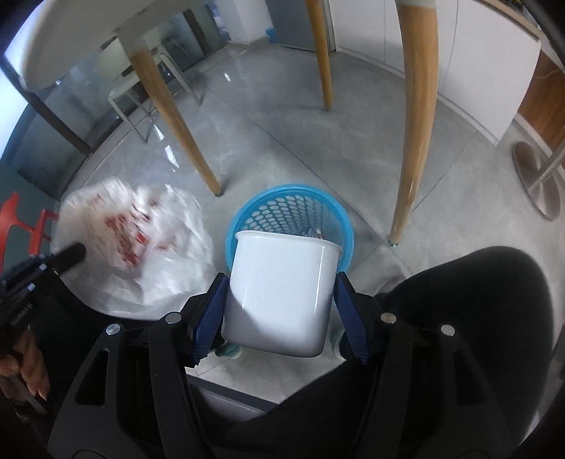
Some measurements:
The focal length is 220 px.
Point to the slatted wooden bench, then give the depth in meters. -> Not visible
